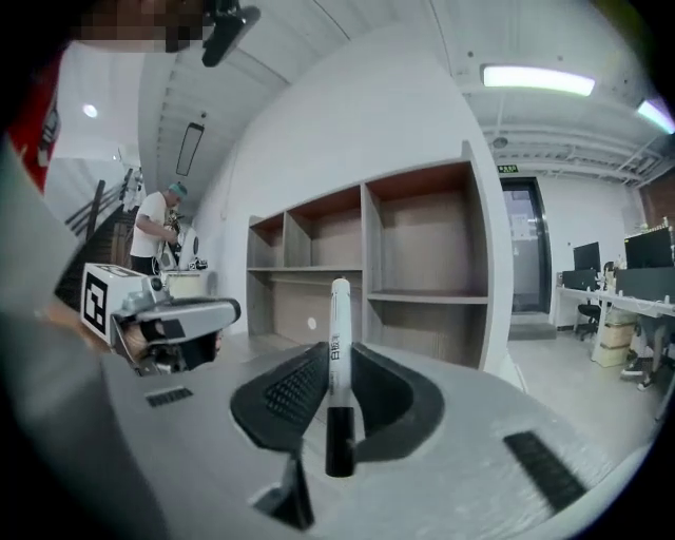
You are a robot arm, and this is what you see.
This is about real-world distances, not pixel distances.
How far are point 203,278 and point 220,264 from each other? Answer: Approx. 23.9 cm.
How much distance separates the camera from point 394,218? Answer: Approx. 45.3 cm.
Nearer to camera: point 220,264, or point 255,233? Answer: Point 255,233.
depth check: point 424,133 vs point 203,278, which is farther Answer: Point 203,278.
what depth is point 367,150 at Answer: Approx. 52.9 cm.
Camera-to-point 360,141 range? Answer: Approx. 55.0 cm.
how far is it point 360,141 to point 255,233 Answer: Approx. 65.0 cm.
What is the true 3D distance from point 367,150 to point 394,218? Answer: Approx. 32.1 cm.
